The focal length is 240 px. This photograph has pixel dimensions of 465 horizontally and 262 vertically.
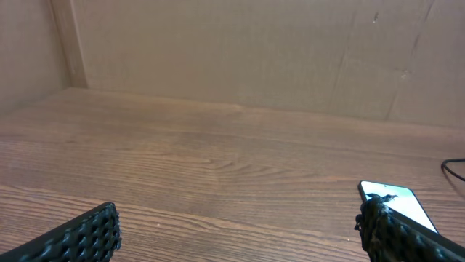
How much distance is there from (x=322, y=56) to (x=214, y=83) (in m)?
0.271

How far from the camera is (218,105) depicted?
0.619 m

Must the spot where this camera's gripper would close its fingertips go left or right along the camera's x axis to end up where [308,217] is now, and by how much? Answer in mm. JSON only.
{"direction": "right", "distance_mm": 100}

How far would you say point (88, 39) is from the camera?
609mm

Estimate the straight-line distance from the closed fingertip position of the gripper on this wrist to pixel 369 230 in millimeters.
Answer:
53

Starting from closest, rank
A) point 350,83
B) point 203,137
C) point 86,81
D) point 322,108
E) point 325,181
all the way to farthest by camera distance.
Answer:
point 325,181
point 203,137
point 350,83
point 322,108
point 86,81

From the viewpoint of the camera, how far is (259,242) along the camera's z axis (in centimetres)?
27.7

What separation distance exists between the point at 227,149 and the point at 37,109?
466 millimetres

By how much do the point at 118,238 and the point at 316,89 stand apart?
57.4cm

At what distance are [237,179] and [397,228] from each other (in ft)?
0.994

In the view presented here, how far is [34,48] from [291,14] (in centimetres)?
62.6

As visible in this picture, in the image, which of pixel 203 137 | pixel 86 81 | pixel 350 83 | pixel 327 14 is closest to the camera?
pixel 203 137

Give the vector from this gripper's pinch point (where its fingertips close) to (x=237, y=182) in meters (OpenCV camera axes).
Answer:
(0.009, 0.045, 0.269)

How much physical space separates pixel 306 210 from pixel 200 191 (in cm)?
15.1

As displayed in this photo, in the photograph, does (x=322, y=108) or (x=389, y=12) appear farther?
(x=322, y=108)

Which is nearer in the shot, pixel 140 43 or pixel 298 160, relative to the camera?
pixel 298 160

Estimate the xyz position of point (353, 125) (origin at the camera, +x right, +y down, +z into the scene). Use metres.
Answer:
(0.284, -0.014, 0.555)

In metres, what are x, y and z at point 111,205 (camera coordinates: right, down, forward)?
(-0.045, 0.027, 0.087)

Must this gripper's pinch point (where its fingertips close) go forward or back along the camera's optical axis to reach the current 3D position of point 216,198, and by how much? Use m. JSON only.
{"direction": "forward", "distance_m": 0.238}

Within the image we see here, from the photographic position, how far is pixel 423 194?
1.185ft

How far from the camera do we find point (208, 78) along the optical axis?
612 millimetres

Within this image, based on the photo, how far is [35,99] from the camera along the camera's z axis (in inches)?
23.73

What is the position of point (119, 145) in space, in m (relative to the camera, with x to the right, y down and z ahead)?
(-0.210, 0.027, 0.433)

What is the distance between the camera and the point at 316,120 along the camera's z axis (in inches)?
22.39

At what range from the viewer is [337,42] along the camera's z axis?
0.533 metres

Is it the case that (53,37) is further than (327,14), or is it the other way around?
(53,37)

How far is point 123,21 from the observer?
575 mm
